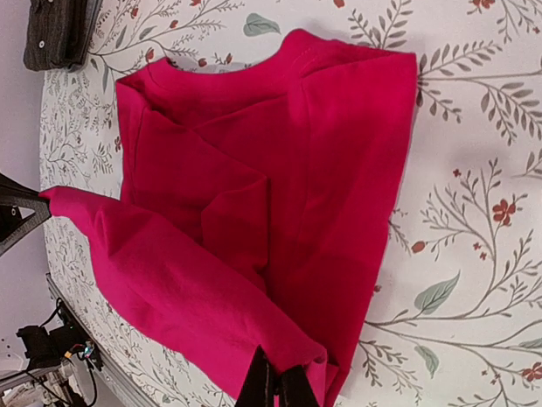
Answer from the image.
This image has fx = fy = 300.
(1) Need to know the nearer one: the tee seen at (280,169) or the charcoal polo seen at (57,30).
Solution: the tee
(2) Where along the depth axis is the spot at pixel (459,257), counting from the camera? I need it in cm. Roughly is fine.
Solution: 14 centimetres
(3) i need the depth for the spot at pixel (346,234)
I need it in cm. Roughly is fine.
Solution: 16 centimetres
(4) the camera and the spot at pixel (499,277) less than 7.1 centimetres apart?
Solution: no
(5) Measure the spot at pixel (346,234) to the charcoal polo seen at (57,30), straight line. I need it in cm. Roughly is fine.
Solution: 46 centimetres
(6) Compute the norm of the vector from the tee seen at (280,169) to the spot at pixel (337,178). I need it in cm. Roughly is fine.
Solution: 4 centimetres
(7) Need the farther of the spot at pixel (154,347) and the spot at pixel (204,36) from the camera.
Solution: the spot at pixel (154,347)
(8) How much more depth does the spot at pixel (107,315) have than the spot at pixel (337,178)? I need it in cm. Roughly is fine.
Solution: 24 centimetres
